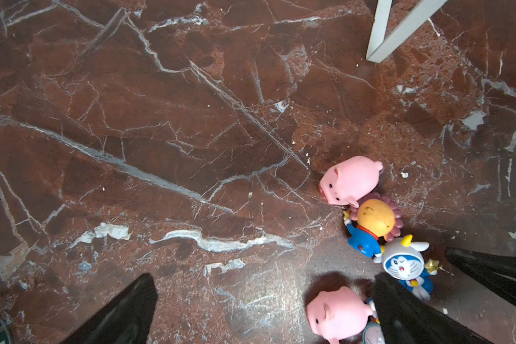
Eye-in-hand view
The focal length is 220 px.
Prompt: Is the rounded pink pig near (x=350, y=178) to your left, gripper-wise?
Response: No

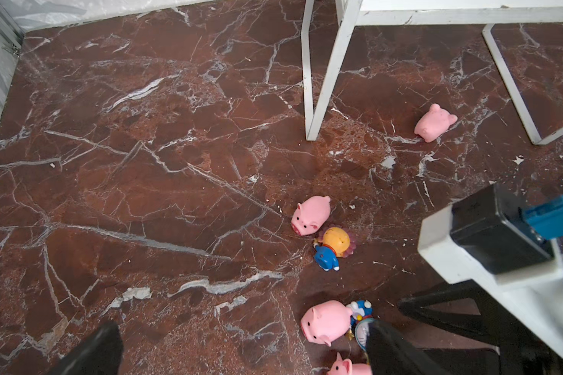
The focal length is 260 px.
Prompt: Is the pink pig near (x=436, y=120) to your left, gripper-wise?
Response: No

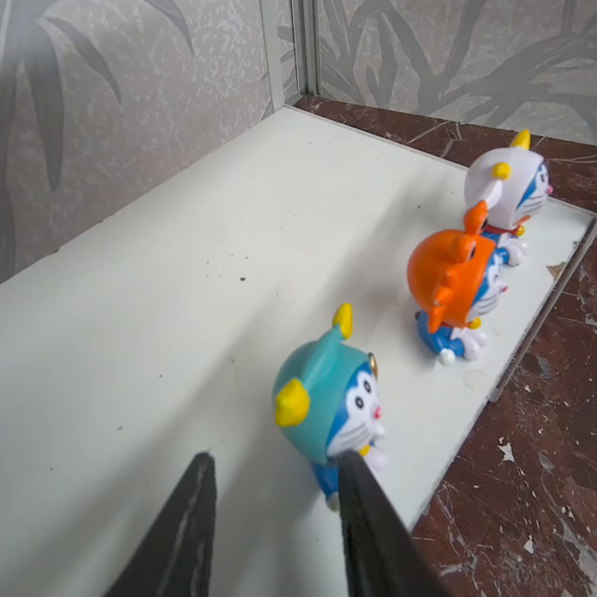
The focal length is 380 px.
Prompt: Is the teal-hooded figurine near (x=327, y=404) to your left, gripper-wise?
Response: No

